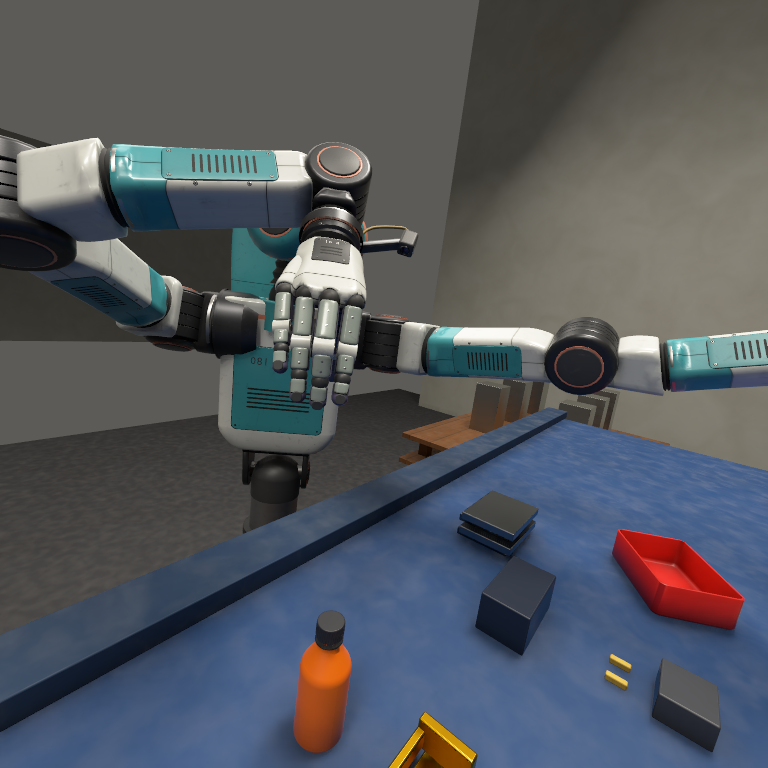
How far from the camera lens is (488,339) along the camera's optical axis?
2.142 ft

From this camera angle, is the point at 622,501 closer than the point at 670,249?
Yes

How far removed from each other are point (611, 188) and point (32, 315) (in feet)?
26.853

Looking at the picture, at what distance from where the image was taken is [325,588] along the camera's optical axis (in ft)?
1.746

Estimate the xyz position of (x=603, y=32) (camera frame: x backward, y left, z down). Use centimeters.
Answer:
(-390.3, -212.4, -340.1)

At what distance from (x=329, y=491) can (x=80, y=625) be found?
2.388 metres

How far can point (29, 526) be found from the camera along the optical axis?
1970mm

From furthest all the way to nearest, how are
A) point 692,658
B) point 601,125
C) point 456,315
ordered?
point 456,315, point 601,125, point 692,658

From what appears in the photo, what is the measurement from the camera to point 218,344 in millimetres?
701

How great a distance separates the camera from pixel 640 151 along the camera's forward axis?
149.34 inches

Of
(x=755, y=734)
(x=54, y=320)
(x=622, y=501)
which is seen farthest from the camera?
(x=54, y=320)

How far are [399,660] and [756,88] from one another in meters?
4.960

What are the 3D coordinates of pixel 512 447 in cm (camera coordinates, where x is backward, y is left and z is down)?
(-122.8, -39.1, 19.3)

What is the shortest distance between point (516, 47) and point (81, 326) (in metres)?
7.569

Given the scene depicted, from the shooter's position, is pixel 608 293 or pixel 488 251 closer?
pixel 608 293

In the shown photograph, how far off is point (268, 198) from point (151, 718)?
1.592 ft

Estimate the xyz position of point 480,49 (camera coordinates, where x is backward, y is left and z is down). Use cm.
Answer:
(-464.2, -111.1, -385.0)

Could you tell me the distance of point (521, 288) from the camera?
4.558 m

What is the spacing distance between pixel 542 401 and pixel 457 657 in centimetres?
301.6

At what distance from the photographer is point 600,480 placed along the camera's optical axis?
1057mm

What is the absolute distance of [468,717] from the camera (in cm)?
38.6

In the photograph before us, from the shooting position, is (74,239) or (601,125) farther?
(601,125)

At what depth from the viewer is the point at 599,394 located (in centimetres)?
291.5
